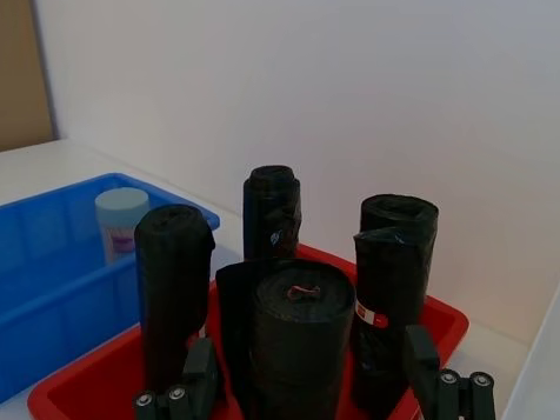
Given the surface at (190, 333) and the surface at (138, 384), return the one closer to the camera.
surface at (190, 333)
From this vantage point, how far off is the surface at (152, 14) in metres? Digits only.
0.587
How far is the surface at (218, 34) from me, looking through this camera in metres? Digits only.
0.527
